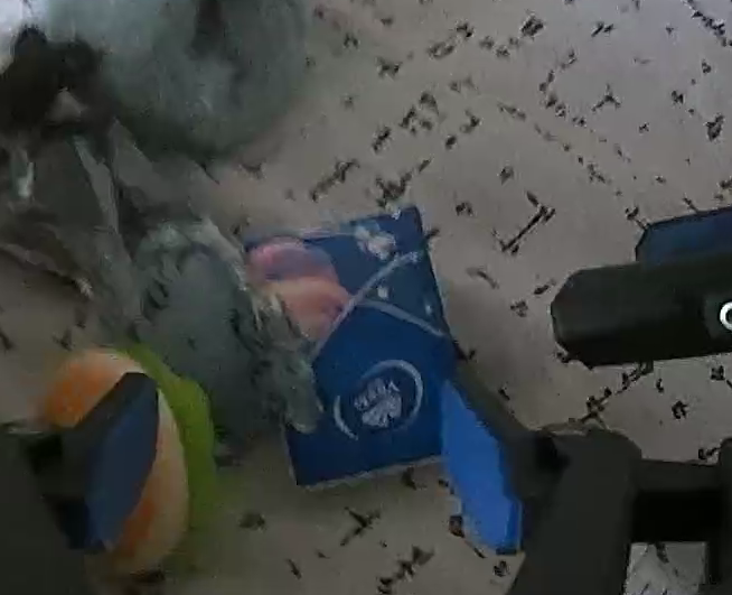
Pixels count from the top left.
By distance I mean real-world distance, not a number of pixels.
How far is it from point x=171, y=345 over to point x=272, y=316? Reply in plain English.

~1.2 inches

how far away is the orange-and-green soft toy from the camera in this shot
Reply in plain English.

I'd estimate 8.0 inches.

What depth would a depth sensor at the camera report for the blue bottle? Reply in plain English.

I can't find the blue bottle in this picture.

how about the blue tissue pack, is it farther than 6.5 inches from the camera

yes

